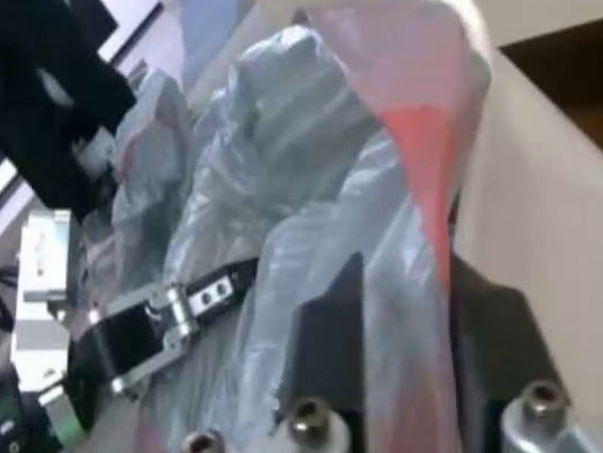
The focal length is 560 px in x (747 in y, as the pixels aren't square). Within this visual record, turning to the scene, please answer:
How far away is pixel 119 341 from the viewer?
1.058 ft

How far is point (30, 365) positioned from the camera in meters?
0.324

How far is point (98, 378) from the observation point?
0.325 metres

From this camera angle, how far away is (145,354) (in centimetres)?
32.3

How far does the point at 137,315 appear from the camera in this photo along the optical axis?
32.4 centimetres
